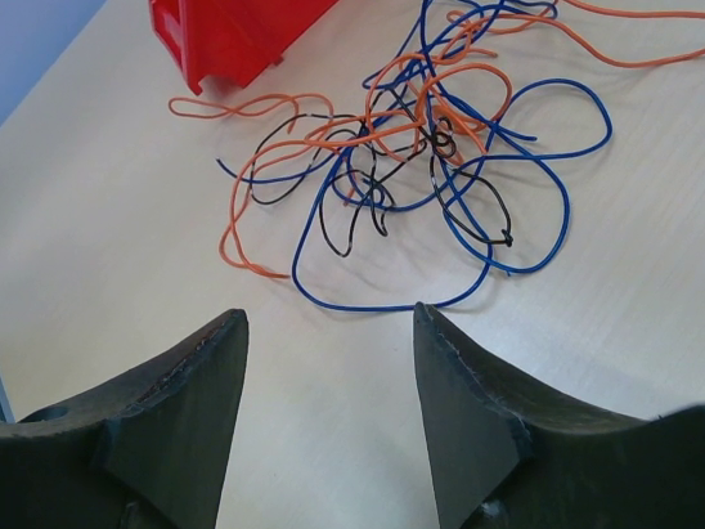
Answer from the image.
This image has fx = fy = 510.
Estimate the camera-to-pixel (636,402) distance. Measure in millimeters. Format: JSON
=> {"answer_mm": 162}
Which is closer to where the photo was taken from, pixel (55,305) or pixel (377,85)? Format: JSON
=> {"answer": "pixel (377,85)"}
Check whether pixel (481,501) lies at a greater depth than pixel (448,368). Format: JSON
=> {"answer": false}
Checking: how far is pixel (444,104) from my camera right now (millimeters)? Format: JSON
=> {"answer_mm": 236}
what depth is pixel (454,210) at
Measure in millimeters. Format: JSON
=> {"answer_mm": 225}
